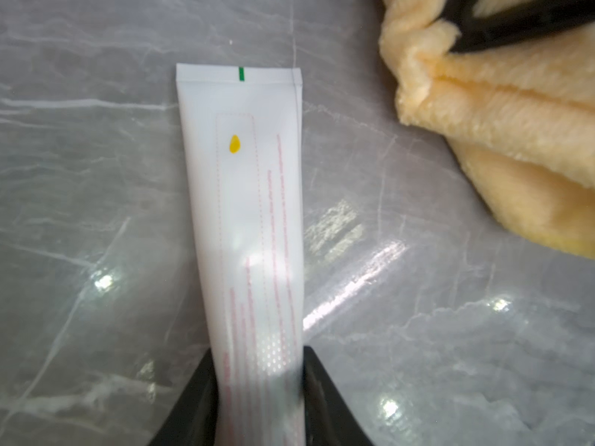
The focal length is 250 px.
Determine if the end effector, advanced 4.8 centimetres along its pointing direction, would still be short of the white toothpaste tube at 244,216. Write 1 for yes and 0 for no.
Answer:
0
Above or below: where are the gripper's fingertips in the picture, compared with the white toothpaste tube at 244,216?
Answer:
below
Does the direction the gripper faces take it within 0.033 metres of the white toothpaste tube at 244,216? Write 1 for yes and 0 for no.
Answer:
0
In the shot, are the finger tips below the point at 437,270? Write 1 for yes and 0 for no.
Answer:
1
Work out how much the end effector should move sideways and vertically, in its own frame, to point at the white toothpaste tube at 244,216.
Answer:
0.7 centimetres to the left and 4.7 centimetres up
